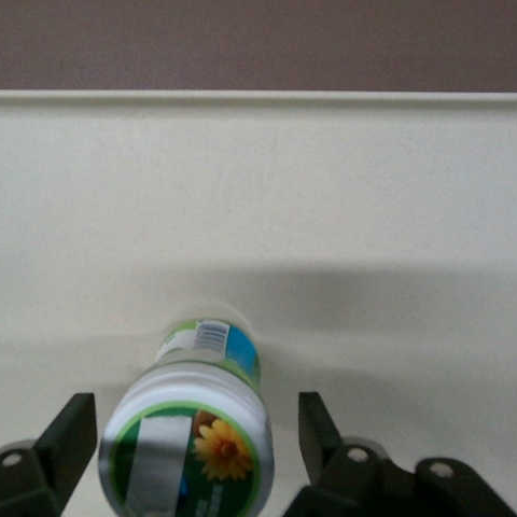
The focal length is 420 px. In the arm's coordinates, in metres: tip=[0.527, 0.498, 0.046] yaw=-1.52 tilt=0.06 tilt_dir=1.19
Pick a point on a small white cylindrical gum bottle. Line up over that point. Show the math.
Small white cylindrical gum bottle: pixel (190, 432)
Spot straight below the gripper: (198, 401)
Offset right in the picture ~ 0.002 m
Offset up in the picture ~ 0.006 m, after correcting for the viewing angle (in raw pixels, the point is below the landing spot)
Picture right, in the arm's axes = (cos(yaw), sin(yaw)) = (cos(-1.52), sin(-1.52)) = (0.051, -0.999)
Picture up, in the arm's axes = (-sin(yaw), cos(yaw)) = (0.999, 0.051)
Move = offset right * picture right + offset up * picture up = 0.002 * (0.051, -0.999) + 0.006 * (0.999, 0.051) = (0.006, -0.002) m
New position = tip + move = (0.527, 0.498) + (0.006, -0.002) = (0.533, 0.496) m
Length of the move = sqrt(0.006**2 + (-0.002)**2) = 0.006 m
Lined up to begin with (within 0.02 m)? 0.006 < 0.02, so yes
